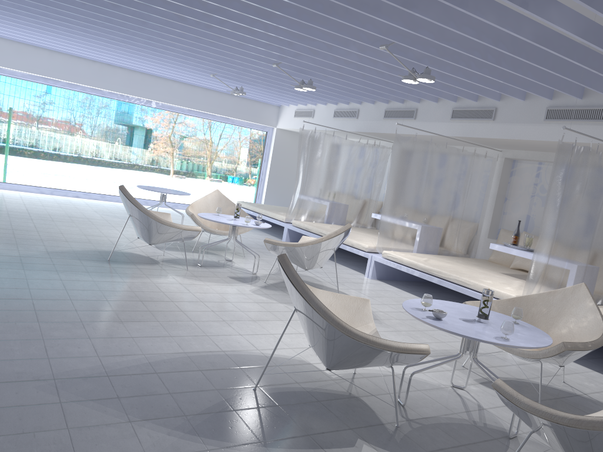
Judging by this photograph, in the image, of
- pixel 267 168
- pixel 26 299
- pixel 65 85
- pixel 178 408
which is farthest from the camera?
pixel 267 168

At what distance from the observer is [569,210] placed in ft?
16.0

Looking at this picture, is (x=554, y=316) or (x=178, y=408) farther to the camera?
(x=554, y=316)

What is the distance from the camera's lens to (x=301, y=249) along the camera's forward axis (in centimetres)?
512

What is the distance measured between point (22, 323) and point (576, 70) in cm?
500

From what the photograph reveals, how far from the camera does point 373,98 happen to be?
803cm

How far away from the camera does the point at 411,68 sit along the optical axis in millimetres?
5626

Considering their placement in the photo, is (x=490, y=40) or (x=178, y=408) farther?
(x=490, y=40)

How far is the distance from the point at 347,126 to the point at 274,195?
2988 mm

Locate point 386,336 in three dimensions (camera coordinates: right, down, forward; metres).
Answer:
(0.69, 0.90, 4.24)

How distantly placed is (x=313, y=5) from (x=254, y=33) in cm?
141

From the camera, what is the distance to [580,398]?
3.57 m

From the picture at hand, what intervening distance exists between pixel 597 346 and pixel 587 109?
10.6ft

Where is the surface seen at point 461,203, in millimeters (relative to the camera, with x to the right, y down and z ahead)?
(2241, -309, 7318)

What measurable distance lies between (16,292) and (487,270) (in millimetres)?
5026

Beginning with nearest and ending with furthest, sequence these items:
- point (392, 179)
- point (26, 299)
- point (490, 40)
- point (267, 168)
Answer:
point (26, 299) < point (490, 40) < point (392, 179) < point (267, 168)

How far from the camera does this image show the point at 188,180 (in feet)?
40.2

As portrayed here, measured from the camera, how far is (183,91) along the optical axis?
1003 cm

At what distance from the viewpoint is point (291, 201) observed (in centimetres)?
853

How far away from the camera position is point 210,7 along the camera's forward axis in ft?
15.6

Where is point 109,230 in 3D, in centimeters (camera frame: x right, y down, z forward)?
(-250, 6, 681)

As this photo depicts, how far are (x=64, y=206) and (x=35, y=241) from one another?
2948mm

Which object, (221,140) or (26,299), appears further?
(221,140)
